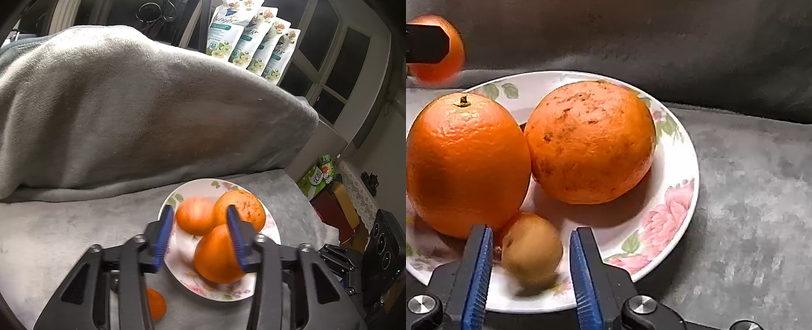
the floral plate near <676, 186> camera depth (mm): 186
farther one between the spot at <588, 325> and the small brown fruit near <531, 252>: small brown fruit near <531, 252>
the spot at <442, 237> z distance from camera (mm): 168
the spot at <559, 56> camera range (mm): 280
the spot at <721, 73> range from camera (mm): 258
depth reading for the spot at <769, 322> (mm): 155
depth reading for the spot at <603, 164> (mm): 165
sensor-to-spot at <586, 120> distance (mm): 168
